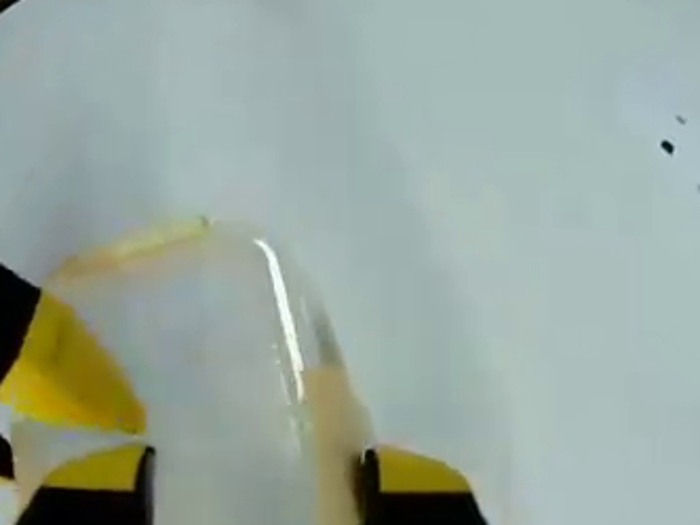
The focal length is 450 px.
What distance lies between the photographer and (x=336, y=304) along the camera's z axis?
0.673ft

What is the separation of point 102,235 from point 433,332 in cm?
19.0

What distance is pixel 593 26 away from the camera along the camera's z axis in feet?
0.86

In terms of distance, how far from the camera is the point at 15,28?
1.132 ft

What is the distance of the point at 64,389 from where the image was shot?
0.09m

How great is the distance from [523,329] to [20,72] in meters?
0.46

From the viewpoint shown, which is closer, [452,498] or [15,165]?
[452,498]

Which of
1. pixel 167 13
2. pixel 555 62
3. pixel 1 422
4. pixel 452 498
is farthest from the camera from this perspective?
pixel 167 13

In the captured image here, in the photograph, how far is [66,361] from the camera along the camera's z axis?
0.09 meters

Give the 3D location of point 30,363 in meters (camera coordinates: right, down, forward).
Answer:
(-0.071, 0.025, 0.080)

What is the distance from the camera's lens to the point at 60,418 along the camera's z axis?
0.09 m

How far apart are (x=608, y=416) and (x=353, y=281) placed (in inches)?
5.64

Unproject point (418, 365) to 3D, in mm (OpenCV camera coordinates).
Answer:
(32, 46, 193)

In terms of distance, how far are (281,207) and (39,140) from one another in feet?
0.69

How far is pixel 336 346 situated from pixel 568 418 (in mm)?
115

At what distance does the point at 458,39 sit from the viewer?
26.2cm

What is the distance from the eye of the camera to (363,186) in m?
0.23

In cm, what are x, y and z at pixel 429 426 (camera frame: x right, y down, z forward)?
(3.7, 7.1, 18.3)

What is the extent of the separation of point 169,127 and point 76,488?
0.23m

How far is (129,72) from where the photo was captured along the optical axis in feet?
0.91

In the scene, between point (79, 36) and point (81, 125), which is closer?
point (81, 125)

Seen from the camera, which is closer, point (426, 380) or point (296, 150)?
point (426, 380)

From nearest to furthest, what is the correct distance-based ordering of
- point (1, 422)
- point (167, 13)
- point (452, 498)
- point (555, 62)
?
point (452, 498)
point (1, 422)
point (555, 62)
point (167, 13)
